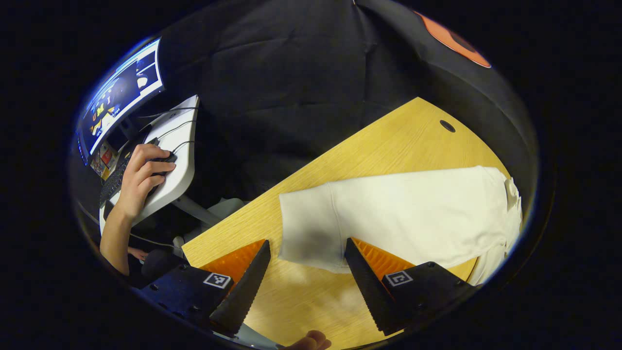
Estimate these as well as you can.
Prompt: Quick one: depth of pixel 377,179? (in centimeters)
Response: about 19.6 centimetres

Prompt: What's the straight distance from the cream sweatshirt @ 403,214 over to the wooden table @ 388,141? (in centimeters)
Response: about 14.8 centimetres

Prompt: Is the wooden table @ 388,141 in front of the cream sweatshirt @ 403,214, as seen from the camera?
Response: no

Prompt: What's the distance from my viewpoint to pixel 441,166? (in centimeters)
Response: about 20.9 centimetres

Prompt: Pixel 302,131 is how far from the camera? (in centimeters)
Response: about 69.5 centimetres

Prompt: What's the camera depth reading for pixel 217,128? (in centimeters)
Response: about 59.3 centimetres

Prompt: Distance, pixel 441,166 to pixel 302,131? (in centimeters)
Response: about 60.2 centimetres

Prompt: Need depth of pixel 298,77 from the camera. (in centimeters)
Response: about 46.6 centimetres

